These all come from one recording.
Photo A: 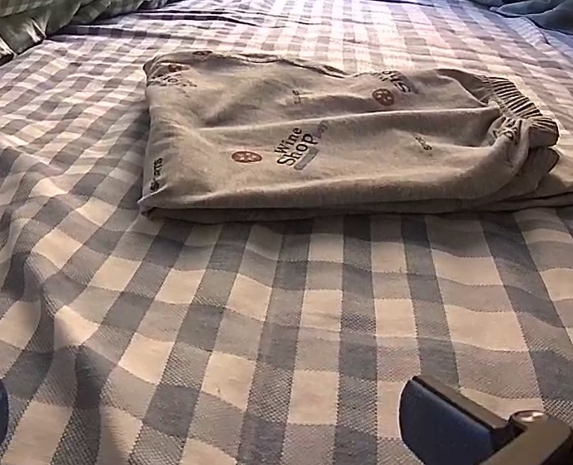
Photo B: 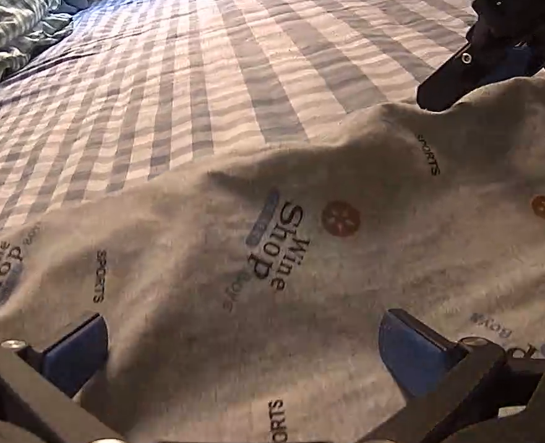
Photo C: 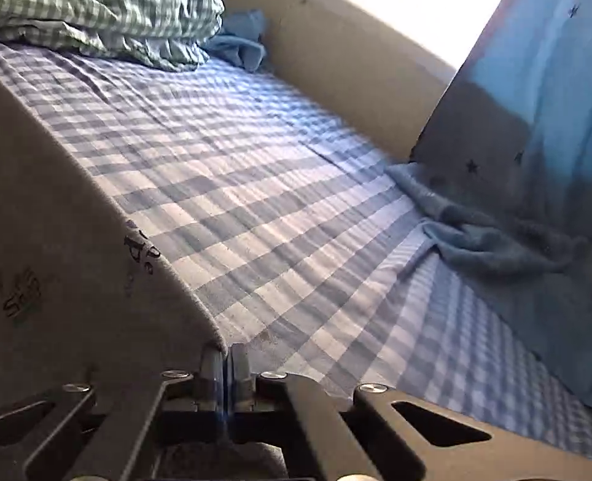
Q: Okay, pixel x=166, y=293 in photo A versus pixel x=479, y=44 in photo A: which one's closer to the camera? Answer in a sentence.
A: Of the two, pixel x=166, y=293 in photo A and pixel x=479, y=44 in photo A, the one nearest the camera is pixel x=166, y=293 in photo A.
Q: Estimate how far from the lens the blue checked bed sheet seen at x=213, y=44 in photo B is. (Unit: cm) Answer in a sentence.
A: The blue checked bed sheet seen at x=213, y=44 in photo B appears at a camera distance of 49.2 cm.
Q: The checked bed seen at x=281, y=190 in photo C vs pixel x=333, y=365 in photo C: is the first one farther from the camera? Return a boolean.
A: true
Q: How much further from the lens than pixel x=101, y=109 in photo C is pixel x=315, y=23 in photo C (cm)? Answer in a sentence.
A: The front-to-back separation from pixel x=101, y=109 in photo C back to pixel x=315, y=23 in photo C is 60.9 cm.
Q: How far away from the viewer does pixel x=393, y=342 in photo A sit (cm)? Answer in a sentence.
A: In camera coordinates, pixel x=393, y=342 in photo A has a depth of 23.7 cm.
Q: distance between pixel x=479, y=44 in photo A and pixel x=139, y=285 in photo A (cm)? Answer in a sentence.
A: In the real scene, pixel x=479, y=44 in photo A and pixel x=139, y=285 in photo A are separated by 71.0 cm, point to point.
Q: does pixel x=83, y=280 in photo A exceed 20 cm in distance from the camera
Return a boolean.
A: true
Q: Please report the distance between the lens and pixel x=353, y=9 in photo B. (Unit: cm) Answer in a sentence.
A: Measured from the camera, pixel x=353, y=9 in photo B is 51.9 cm away.
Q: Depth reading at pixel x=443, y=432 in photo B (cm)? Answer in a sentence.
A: From where the picture was taken, pixel x=443, y=432 in photo B is about 6.8 cm away.
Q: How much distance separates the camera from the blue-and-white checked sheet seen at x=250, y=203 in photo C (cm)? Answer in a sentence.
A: Along the camera's viewing axis, the blue-and-white checked sheet seen at x=250, y=203 in photo C is 54.7 cm out.
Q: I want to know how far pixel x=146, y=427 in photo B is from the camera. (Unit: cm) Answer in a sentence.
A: Pixel x=146, y=427 in photo B appears at a camera distance of 14.1 cm.
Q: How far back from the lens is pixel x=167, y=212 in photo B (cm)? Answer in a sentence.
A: Pixel x=167, y=212 in photo B appears at a camera distance of 20.6 cm.
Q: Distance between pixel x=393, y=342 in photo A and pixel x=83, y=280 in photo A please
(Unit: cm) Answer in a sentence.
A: The segment joining pixel x=393, y=342 in photo A and pixel x=83, y=280 in photo A has a length of 13.3 cm.
